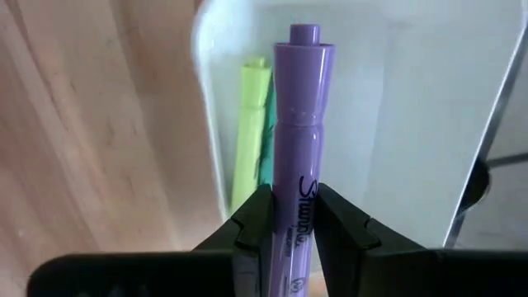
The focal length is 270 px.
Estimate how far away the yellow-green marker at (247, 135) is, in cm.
16.2
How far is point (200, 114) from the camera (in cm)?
17.9
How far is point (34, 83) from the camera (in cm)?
14.9
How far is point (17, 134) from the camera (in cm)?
15.8
